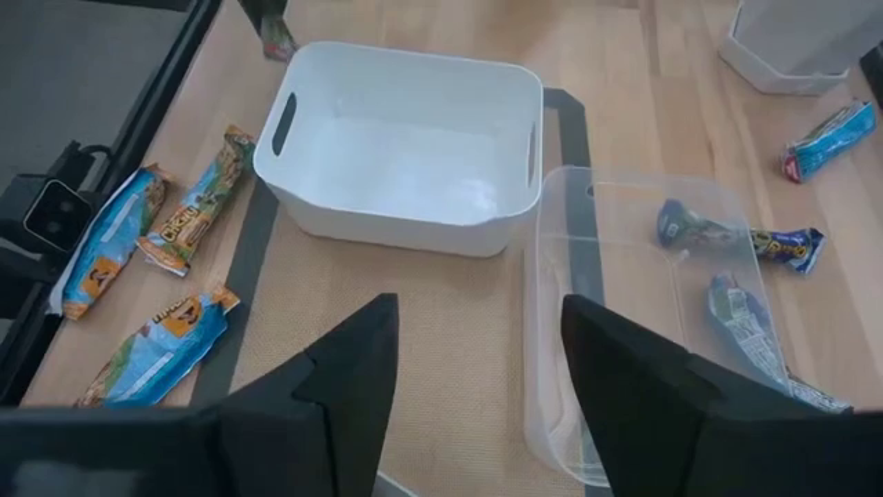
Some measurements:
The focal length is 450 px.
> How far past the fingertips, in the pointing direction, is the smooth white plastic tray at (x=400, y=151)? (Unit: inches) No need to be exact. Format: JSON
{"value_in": 12}
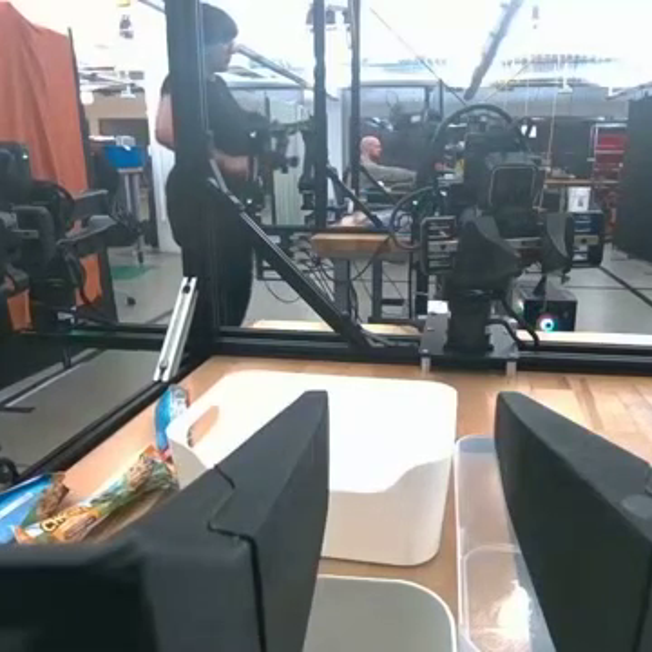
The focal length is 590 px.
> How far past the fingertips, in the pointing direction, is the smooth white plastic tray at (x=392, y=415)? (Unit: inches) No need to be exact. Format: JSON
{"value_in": 14}
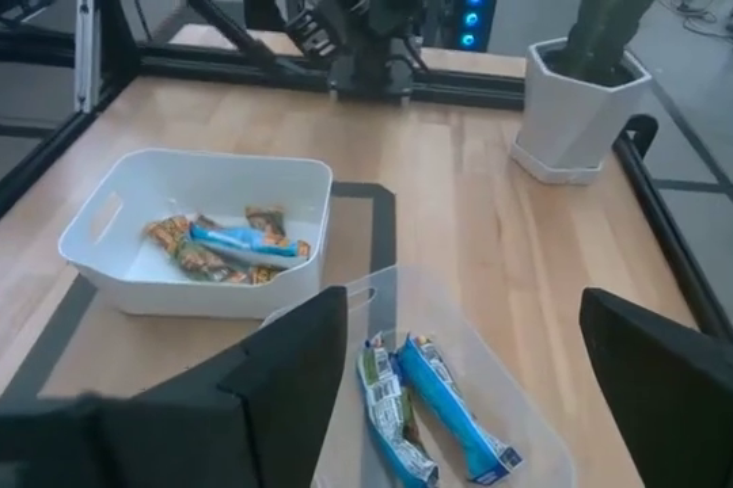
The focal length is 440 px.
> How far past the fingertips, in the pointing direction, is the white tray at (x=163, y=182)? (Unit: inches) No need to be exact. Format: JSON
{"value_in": 13}
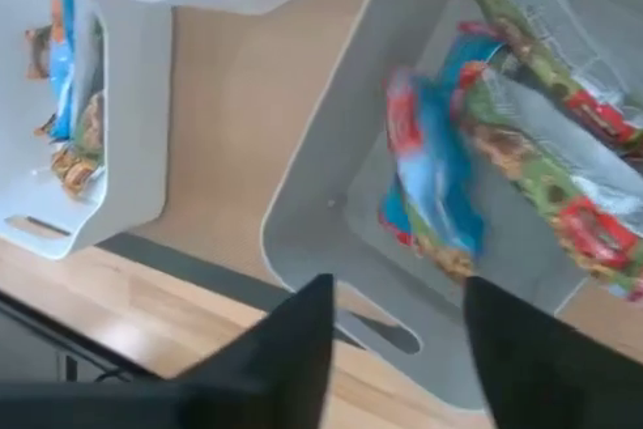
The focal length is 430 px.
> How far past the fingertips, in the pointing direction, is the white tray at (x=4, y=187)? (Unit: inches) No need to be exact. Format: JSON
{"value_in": 9}
